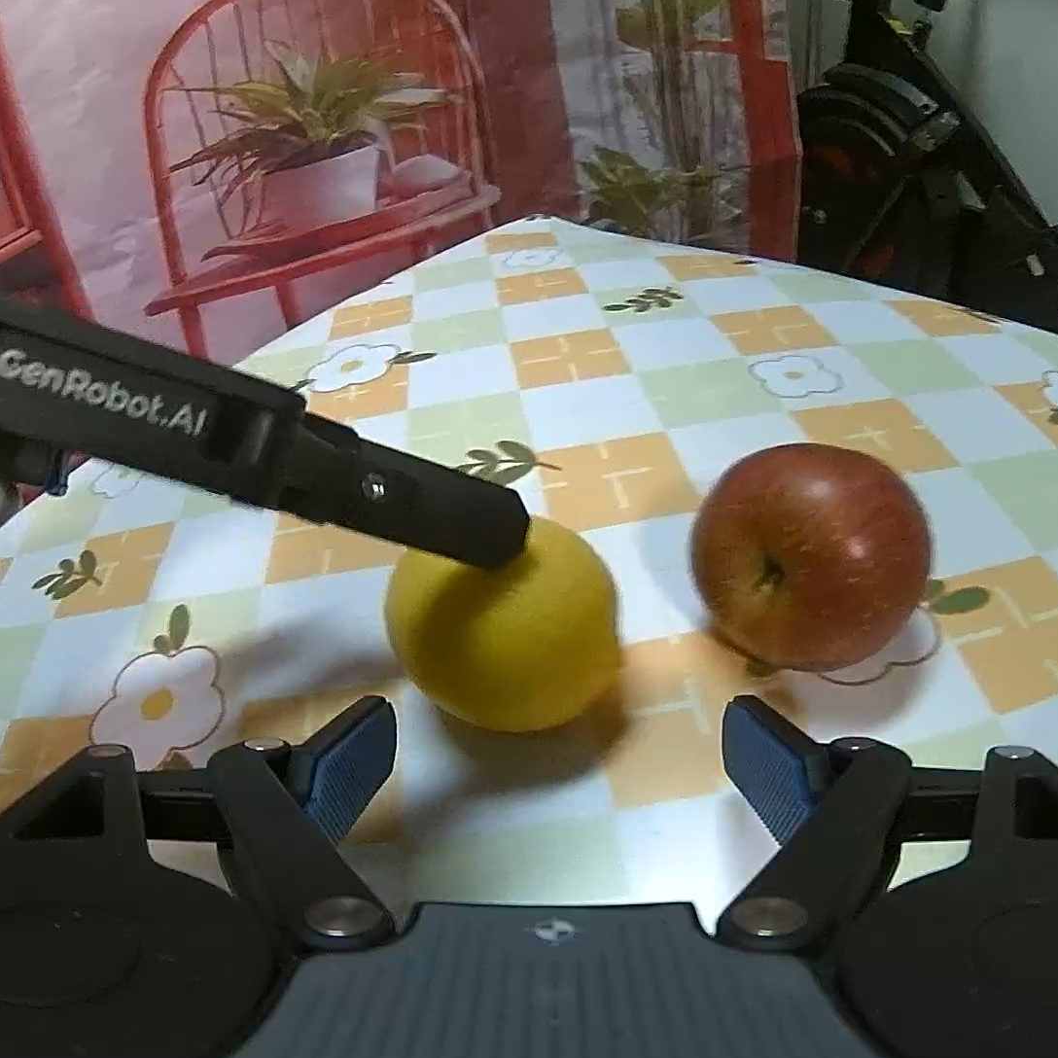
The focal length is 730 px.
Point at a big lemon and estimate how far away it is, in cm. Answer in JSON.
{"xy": [518, 646], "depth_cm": 15.6}
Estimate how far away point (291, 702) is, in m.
0.209
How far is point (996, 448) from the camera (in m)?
0.259
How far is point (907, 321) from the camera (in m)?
0.353
